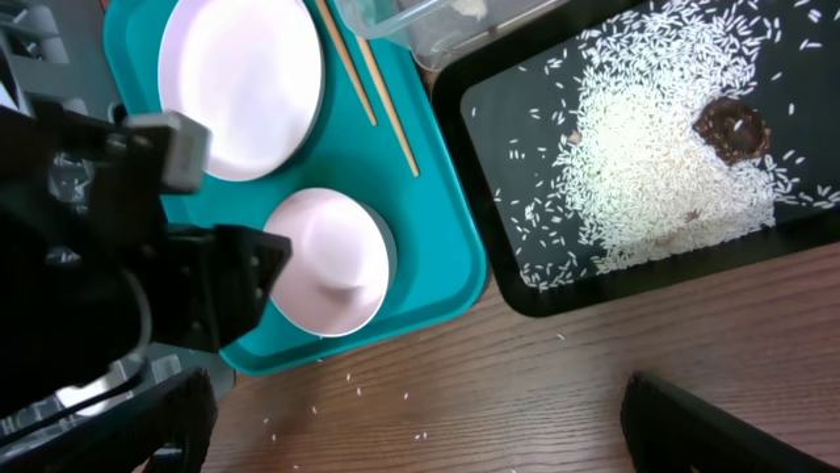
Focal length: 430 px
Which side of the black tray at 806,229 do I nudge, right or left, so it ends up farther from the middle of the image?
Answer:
left
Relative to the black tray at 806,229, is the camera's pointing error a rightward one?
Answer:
no
